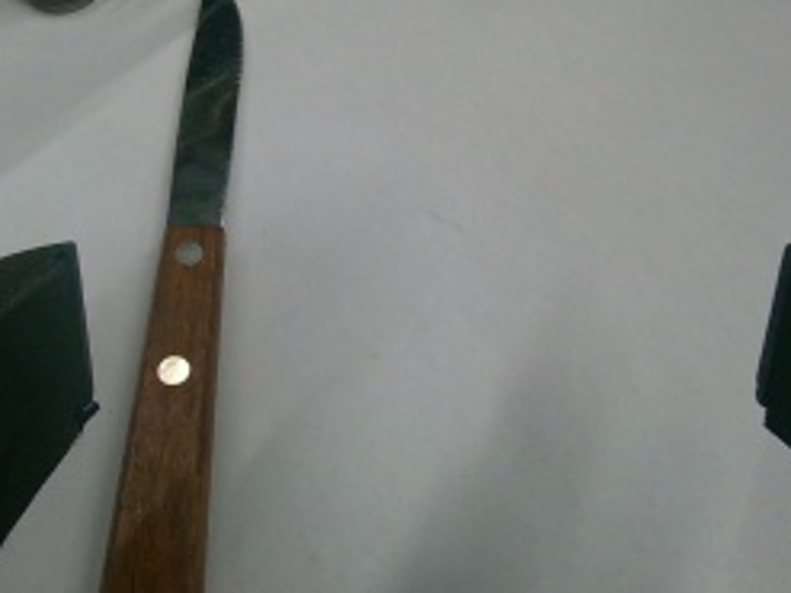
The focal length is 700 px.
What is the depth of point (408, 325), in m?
0.151
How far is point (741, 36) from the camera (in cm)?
24.2
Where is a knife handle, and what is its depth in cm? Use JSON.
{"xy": [158, 533], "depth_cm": 11.0}
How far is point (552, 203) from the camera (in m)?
0.180
